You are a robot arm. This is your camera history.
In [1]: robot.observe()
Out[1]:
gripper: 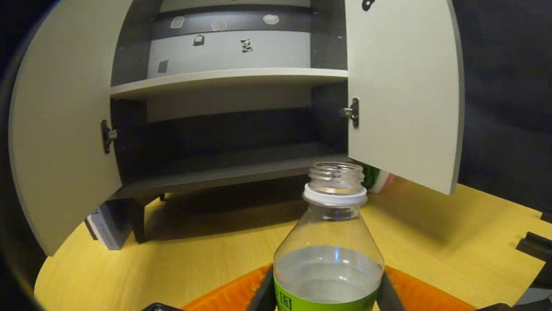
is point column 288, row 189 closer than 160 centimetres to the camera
yes
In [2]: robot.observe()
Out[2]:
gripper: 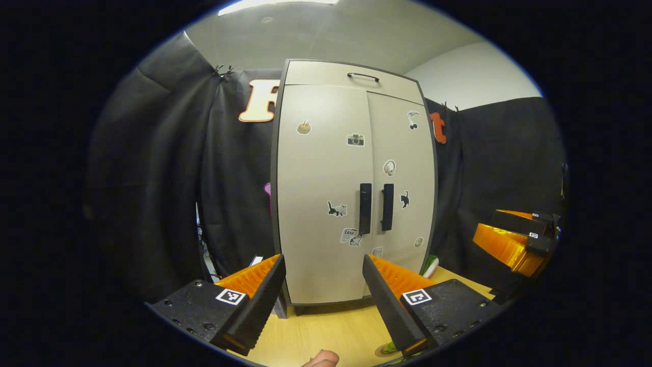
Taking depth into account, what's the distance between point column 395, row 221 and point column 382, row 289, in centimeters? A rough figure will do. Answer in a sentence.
They're about 37 centimetres apart.
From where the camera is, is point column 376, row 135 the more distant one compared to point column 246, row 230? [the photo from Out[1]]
no
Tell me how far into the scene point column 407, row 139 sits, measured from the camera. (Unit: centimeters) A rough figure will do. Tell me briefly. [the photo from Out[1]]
Maybe 28 centimetres.
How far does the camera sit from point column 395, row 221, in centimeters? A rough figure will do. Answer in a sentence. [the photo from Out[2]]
The depth is 42 centimetres.
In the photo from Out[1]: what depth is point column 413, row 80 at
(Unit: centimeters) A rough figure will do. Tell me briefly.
Roughly 25 centimetres from the viewpoint.
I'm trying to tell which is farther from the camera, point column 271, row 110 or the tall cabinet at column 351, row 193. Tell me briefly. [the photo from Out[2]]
Farther: point column 271, row 110
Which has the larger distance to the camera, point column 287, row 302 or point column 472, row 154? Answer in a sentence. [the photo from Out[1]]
Point column 472, row 154 is the farther one.
